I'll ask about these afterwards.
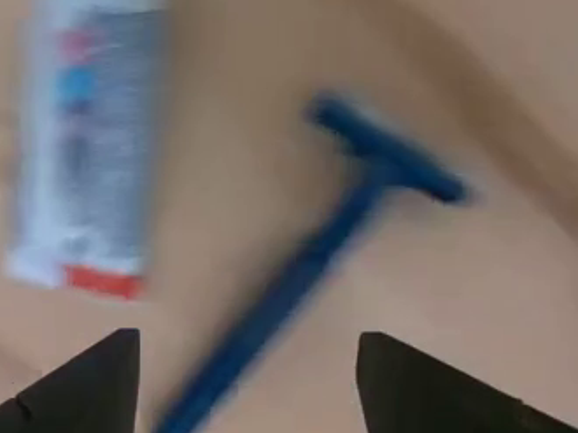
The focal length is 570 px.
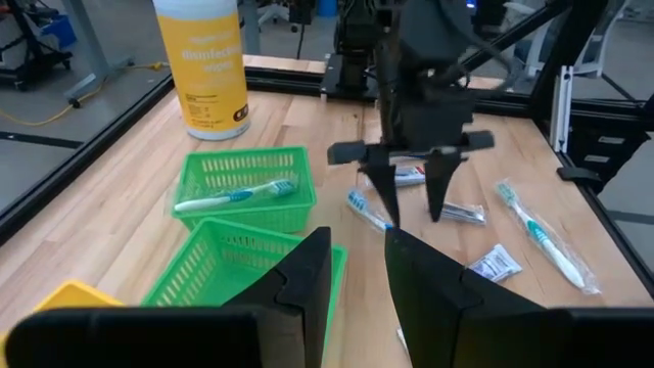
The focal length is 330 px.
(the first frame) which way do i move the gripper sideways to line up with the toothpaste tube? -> Left.
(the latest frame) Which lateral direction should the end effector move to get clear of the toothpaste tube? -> Left.
